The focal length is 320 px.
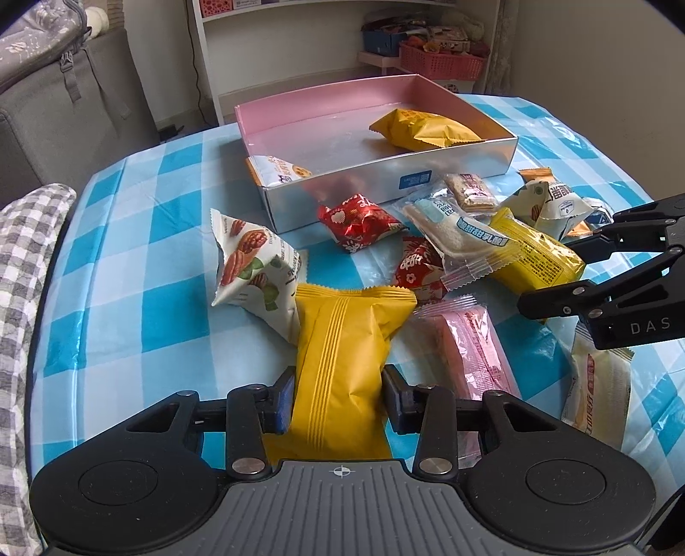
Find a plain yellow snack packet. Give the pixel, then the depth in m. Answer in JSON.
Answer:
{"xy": [342, 359], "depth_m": 0.135}

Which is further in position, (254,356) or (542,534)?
(254,356)

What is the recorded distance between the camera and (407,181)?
256 mm

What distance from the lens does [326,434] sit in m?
0.117

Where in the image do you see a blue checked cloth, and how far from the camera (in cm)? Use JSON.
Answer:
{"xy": [150, 238], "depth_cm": 25.3}

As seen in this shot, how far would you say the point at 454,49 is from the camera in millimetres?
800

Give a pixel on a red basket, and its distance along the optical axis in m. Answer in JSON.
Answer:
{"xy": [442, 63], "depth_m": 0.839}

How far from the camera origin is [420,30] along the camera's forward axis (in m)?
0.830

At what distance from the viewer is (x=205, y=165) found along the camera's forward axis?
0.314 meters

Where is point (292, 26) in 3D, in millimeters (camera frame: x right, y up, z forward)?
(-193, 1027, 888)

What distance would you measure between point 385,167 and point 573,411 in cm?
22.1

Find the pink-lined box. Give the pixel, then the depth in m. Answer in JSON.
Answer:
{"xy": [299, 125], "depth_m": 0.355}

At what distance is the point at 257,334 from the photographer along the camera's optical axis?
20.2 centimetres

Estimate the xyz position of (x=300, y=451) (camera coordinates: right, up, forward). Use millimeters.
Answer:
(-17, -62, 116)

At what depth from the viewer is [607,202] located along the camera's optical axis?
0.282m

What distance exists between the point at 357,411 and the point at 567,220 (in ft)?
0.738

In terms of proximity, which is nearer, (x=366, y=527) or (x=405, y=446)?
(x=366, y=527)

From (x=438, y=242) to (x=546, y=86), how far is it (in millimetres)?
1146

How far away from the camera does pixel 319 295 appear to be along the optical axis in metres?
0.168

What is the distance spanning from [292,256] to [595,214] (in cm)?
29.5

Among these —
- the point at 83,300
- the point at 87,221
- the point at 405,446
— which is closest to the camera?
the point at 405,446
